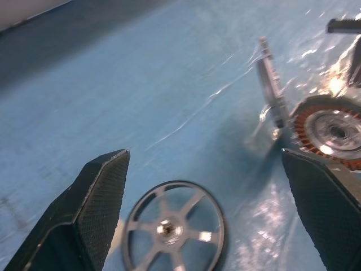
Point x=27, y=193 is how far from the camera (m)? 0.215 m
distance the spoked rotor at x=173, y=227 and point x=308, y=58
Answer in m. 0.308 m
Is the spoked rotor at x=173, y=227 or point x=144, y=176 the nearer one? the spoked rotor at x=173, y=227
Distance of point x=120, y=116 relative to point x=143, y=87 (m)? 0.059 m
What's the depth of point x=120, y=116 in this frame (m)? 0.273 m
